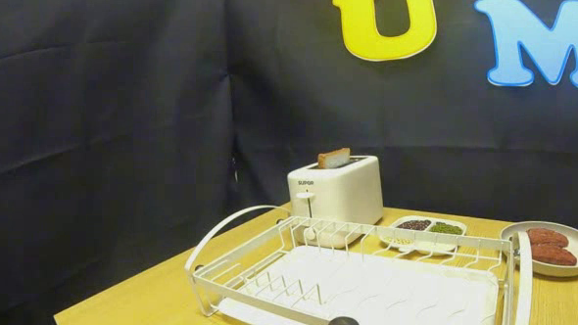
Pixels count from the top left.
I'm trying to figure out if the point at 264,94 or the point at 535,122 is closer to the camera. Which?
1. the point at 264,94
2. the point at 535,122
2.
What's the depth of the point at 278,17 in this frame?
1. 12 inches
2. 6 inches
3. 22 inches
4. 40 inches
4.
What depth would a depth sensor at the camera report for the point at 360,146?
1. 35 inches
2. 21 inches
1.
